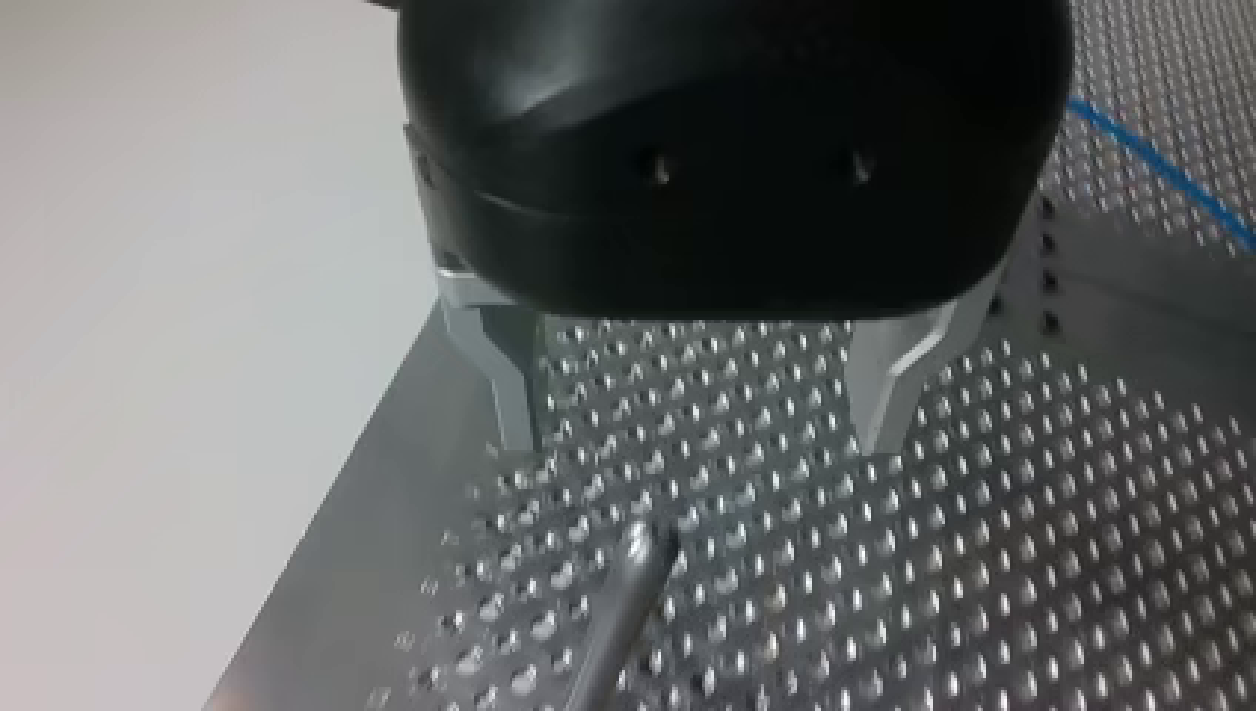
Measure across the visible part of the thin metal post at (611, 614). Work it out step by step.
Actual size ≈ 1.2 cm
Edges: (593, 607), (640, 627)
Size in the image = √((640 − 593)² + (627 − 607)²) = 51 px
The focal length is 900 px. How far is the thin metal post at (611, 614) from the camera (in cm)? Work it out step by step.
Distance = focal length × actual size / size in the image = 900 × 1.2 / 51 = 21.2 cm
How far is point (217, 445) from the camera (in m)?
0.34
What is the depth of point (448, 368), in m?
0.38
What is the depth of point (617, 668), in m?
0.22
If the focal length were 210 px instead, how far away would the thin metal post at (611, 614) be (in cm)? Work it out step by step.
Distance = focal length × actual size / size in the image = 210 × 1.2 / 51 = 4.9 cm
